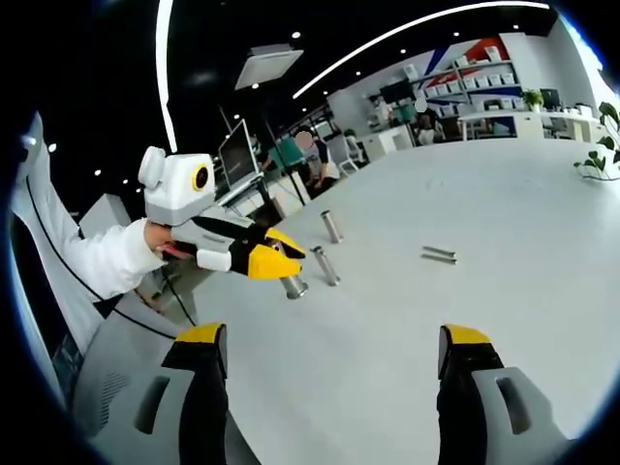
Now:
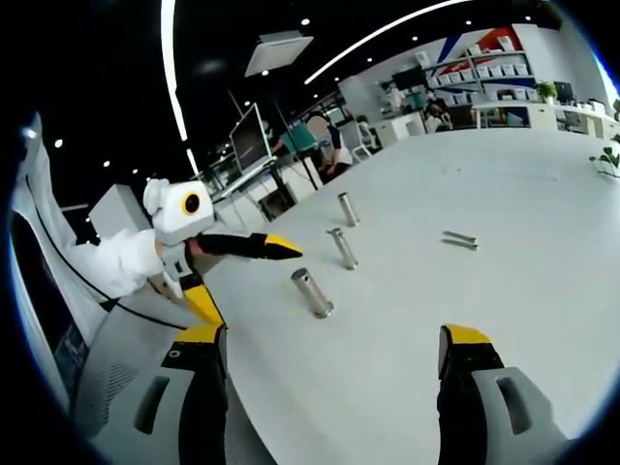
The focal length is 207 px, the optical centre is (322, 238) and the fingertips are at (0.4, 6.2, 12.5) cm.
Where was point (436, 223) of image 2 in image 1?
[418, 237]
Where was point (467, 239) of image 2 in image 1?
[446, 254]
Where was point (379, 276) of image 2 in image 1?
[360, 292]
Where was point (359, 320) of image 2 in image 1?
[342, 334]
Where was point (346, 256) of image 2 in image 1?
[328, 273]
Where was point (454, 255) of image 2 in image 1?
[435, 270]
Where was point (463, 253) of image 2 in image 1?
[443, 268]
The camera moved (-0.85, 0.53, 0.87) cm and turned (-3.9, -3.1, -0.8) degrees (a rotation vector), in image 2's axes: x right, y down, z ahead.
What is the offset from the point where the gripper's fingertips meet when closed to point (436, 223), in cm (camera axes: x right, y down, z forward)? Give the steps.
Same point in image 1: (418, 237)
Lens distortion: too large to triangulate
Depth by eye ≈ 28.3 cm
Right of the camera ≈ 17.5 cm
Down from the camera ≈ -2.3 cm
Offset = (right, down, depth) − fingertips = (17.5, -2.3, 28.3) − (0.4, 6.2, 12.5) = (17.1, -8.5, 15.8) cm
Would closing now pinch that exact spot? no
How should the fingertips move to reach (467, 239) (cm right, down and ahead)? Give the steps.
Same point in image 1: (446, 254)
Lens distortion: too large to triangulate
Depth by eye ≈ 22.2 cm
Right of the camera ≈ 18.9 cm
Down from the camera ≈ 0.2 cm
Offset = (right, down, depth) − fingertips = (18.9, 0.2, 22.2) − (0.4, 6.2, 12.5) = (18.5, -6.0, 9.7) cm
Would closing now pinch that exact spot? no
